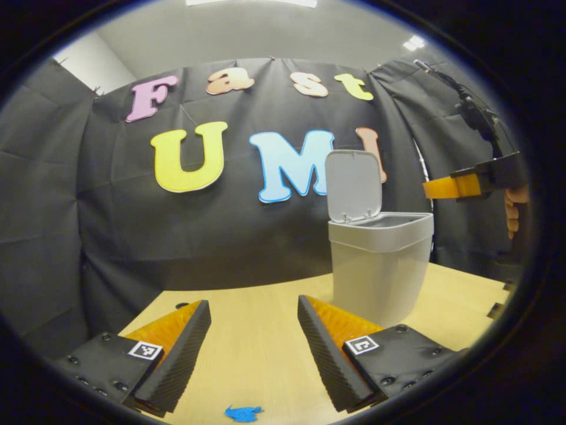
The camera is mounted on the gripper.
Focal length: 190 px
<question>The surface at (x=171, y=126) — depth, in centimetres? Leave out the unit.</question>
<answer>67.4</answer>
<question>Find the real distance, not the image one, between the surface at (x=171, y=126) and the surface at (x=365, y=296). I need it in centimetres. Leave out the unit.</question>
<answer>100.3</answer>
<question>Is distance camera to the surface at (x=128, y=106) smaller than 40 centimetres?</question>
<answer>no</answer>
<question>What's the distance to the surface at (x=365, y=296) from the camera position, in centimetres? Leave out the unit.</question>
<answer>33.9</answer>
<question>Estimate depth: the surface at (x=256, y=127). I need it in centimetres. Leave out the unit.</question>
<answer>76.0</answer>
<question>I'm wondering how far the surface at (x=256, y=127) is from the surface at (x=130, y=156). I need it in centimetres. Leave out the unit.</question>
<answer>61.4</answer>
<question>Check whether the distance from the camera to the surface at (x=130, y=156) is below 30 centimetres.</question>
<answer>no</answer>
